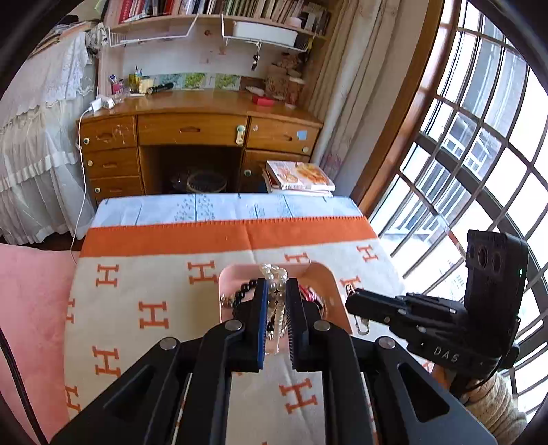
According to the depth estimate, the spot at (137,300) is 262 millimetres from the camera.
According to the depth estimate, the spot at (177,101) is 769 millimetres from the camera.
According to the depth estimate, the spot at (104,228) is 325 millimetres from the camera.
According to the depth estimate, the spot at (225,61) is 946 millimetres from the camera.
